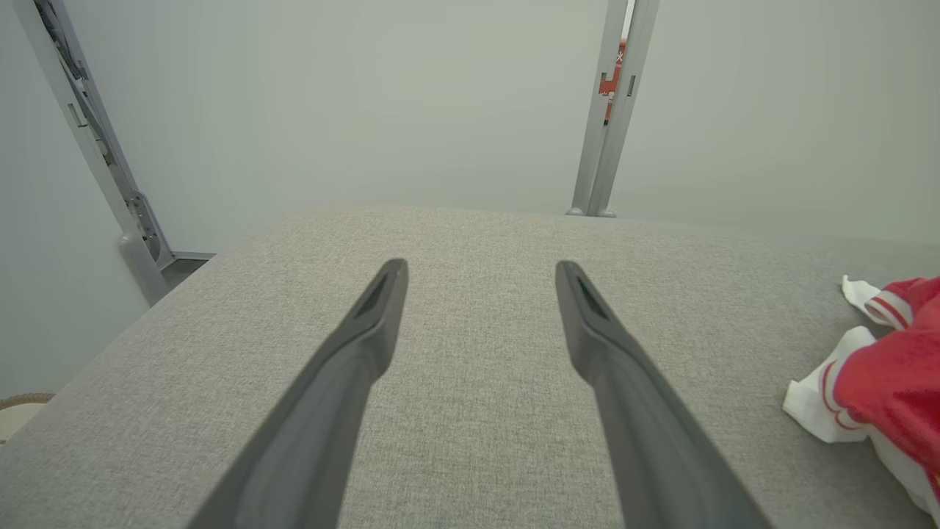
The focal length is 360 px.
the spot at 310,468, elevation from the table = 5.3 inches.
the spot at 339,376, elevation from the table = 5.4 inches.
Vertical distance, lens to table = 7.7 inches.
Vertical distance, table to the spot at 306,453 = 5.4 inches.
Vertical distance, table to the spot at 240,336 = 0.0 inches.
